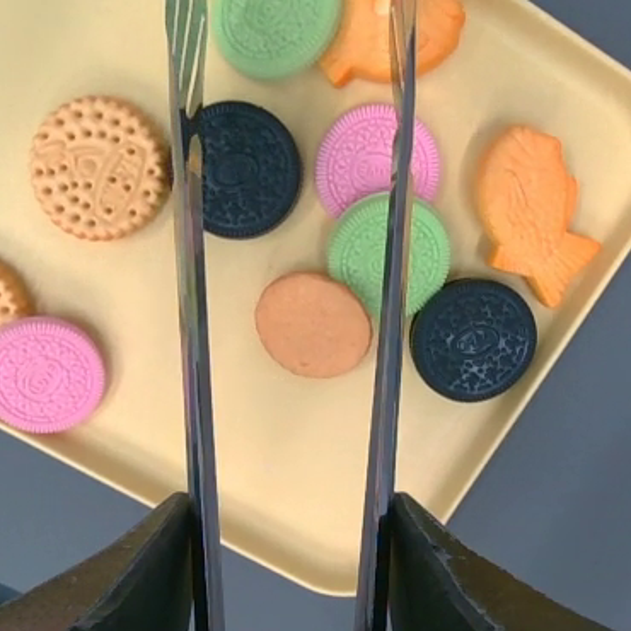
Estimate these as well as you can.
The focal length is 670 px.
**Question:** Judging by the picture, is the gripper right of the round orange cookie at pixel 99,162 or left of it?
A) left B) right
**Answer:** B

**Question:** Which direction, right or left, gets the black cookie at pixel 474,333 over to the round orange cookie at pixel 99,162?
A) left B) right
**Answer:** A

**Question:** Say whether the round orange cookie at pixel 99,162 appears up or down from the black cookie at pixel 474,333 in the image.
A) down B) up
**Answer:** B

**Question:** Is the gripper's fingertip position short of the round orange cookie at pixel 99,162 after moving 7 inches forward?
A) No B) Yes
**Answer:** A

